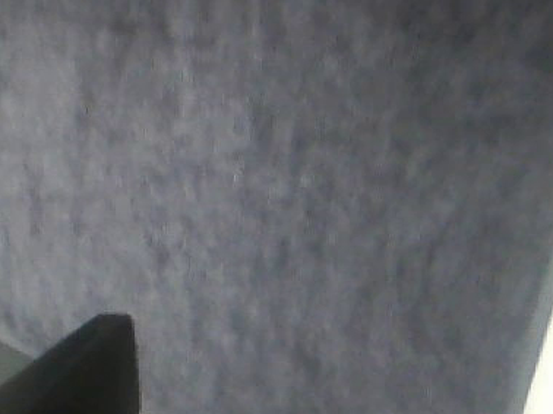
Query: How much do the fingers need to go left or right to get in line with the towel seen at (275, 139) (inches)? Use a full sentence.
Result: The side-to-side move that centers the gripper on the towel seen at (275, 139) is 1.2 inches left.
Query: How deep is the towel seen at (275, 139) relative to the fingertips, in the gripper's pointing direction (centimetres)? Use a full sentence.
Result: Along where the gripper points, the separation between its tips and the towel seen at (275, 139) is 17.6 centimetres.
